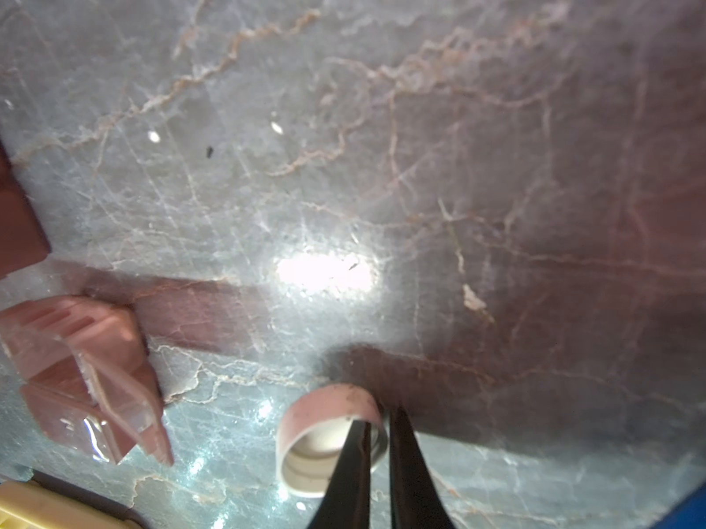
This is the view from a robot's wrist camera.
Prompt: which is nearer, the spot at <390, 53> or the spot at <161, 159>
Response: The spot at <390, 53>.

Prompt: distance from camera to the spot at <304, 456>?
Response: 0.100 m.

Prompt: What's nearer the camera in this picture, the spot at <297, 120> or the spot at <161, 407>?
Response: The spot at <297, 120>.

Prompt: I'd like the distance from the camera to the spot at <416, 489>.
Response: 0.063 m.

